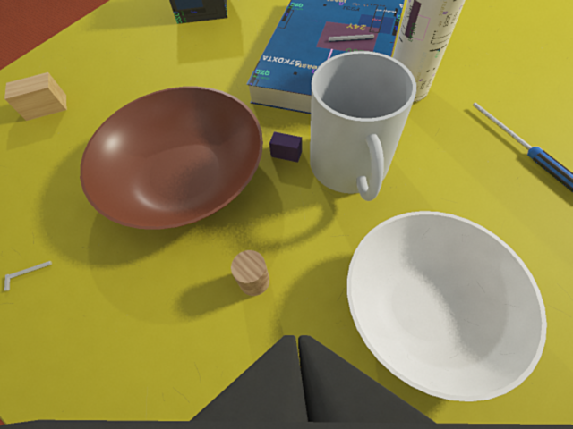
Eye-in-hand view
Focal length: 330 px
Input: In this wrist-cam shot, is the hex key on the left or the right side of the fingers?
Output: left
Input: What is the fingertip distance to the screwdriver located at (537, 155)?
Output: 36.3 cm
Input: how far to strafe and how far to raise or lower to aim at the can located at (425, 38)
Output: 14.5 cm to the right, 20.0 cm up
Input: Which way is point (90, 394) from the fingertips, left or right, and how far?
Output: 16.1 cm to the left
